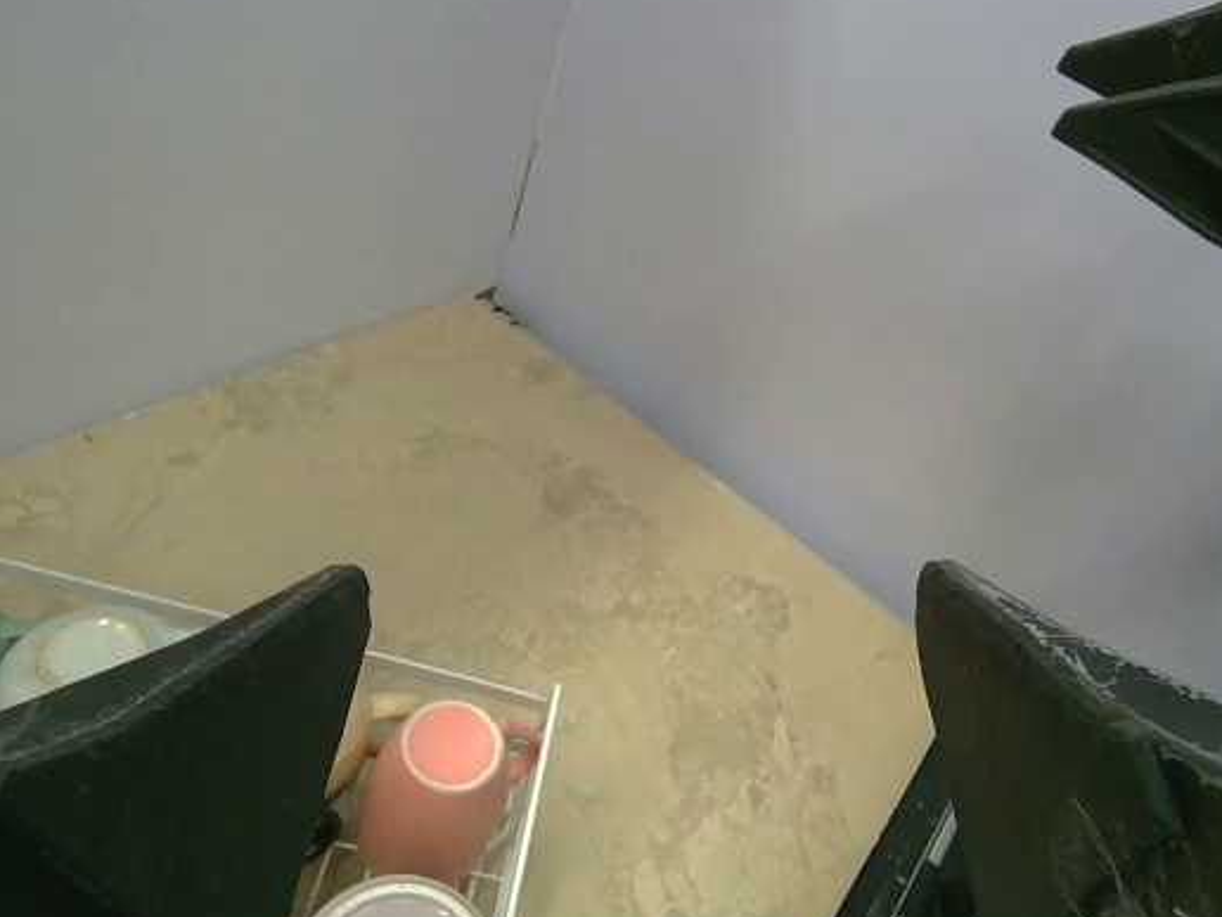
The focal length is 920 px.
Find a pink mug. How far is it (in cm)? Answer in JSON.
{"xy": [446, 776], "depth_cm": 49.8}
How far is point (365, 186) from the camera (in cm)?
87.2
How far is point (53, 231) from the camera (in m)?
0.649
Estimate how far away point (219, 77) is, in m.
0.685
